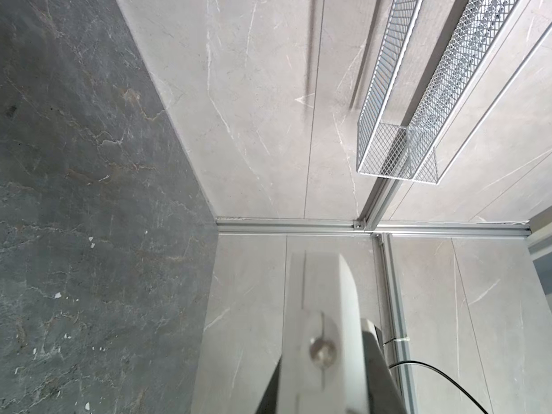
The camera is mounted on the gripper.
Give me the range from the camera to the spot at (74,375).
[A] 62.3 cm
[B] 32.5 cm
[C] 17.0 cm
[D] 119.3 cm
[B] 32.5 cm
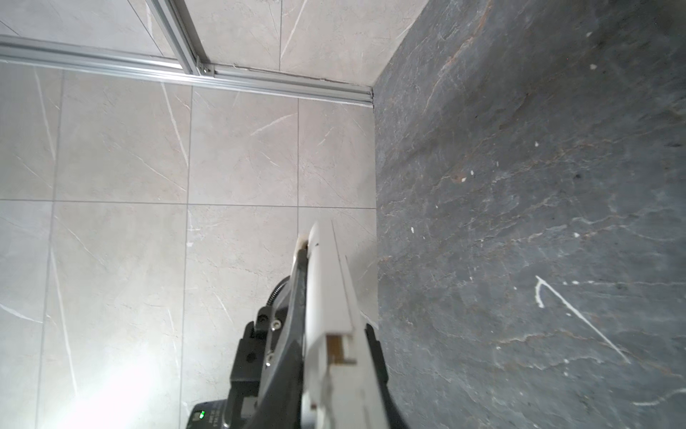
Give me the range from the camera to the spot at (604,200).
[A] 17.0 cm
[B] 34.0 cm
[A] 17.0 cm
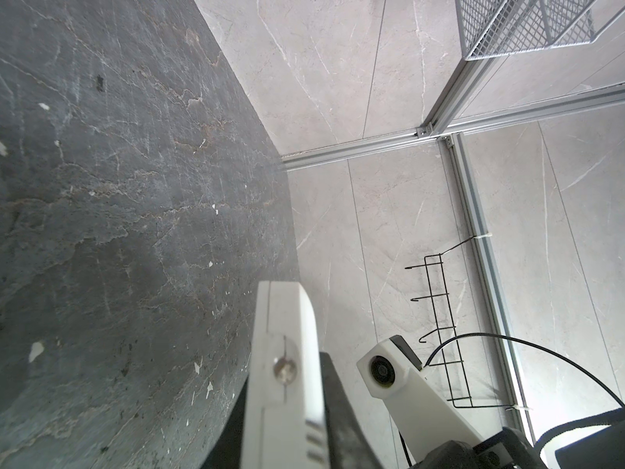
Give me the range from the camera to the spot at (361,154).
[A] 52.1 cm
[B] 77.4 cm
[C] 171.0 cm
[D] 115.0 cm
[B] 77.4 cm
